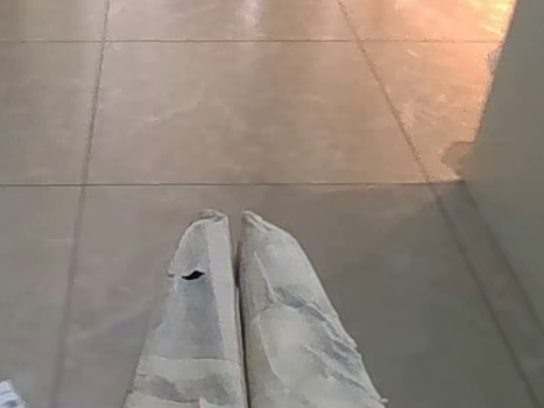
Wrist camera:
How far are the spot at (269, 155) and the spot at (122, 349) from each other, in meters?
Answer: Roughly 0.564 meters
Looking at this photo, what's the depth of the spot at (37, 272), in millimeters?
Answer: Roughly 1120 millimeters
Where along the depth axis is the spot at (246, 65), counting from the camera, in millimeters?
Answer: Roughly 1766 millimeters
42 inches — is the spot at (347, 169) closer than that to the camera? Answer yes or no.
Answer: No
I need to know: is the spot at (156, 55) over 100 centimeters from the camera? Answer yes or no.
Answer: Yes
